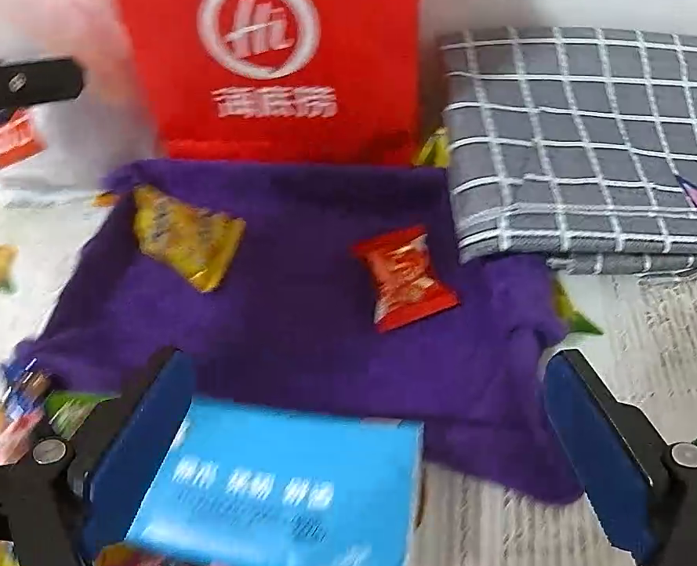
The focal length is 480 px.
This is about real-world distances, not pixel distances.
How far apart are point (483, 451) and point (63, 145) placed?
408mm

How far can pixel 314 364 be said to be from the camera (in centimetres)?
31.6

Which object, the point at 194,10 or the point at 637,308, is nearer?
the point at 194,10

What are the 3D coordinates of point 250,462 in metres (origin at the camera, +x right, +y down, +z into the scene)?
(-0.048, 0.088, 0.222)

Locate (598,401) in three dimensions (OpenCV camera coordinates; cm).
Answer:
(5.0, 2.5, 8.7)

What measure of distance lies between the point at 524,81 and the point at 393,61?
137mm

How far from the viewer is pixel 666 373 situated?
0.932 feet

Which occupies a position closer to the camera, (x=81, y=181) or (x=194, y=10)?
(x=194, y=10)

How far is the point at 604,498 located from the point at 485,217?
258 mm

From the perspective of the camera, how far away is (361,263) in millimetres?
359

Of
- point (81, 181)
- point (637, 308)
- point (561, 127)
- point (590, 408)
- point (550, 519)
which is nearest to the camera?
point (590, 408)

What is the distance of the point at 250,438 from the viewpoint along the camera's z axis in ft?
0.76

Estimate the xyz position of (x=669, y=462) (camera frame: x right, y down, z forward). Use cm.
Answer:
(5.5, 3.4, 6.7)

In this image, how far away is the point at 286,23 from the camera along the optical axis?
294mm

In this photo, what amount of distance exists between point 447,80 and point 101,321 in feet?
1.13

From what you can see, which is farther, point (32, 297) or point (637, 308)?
point (32, 297)

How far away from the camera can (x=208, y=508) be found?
0.21 metres

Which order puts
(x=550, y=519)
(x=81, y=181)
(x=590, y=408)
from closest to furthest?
(x=590, y=408) < (x=550, y=519) < (x=81, y=181)

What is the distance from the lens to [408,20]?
28.8 cm

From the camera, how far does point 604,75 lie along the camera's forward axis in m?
0.36

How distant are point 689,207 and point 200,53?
399 mm

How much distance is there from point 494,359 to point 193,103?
0.989 ft

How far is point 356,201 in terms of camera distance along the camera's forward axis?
0.39 metres
